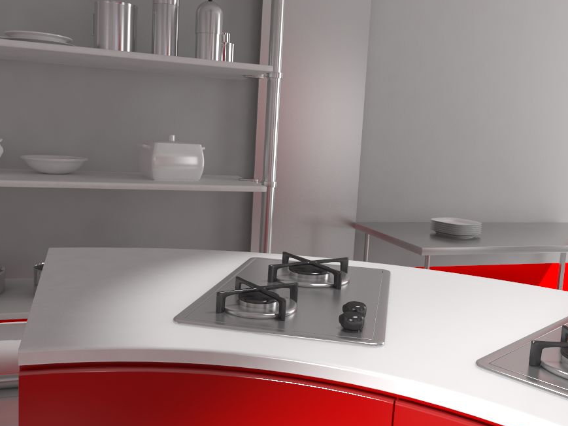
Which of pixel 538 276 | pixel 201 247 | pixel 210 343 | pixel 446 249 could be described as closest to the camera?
pixel 210 343

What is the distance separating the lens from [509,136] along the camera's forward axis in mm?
3555

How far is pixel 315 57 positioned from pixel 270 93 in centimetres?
47

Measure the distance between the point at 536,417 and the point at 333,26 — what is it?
270 cm

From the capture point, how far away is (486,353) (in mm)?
772

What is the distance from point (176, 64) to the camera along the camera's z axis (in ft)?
7.75

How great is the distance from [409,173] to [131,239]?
5.26 feet

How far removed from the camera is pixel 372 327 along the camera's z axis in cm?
84

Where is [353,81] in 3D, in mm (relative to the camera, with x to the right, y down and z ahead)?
(376, -705, 3097)

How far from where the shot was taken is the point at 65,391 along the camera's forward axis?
2.39ft

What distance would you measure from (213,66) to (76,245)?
1.15 m

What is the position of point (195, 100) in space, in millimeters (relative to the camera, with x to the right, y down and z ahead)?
(-446, -567, 2916)

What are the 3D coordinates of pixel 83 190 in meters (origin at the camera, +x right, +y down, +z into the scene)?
(-0.96, -0.11, 2.81)

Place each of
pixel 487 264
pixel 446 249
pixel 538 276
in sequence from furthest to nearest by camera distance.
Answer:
1. pixel 538 276
2. pixel 487 264
3. pixel 446 249

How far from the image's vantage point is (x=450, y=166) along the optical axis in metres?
3.45

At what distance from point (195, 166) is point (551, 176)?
2421mm

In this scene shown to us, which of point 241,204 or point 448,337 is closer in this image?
point 448,337

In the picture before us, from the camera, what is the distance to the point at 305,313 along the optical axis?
2.90 feet

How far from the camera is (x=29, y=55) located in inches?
93.6

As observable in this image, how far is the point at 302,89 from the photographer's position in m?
3.01

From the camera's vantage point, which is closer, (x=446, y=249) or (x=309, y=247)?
(x=446, y=249)

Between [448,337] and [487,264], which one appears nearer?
[448,337]

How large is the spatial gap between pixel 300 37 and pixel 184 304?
2.31 meters
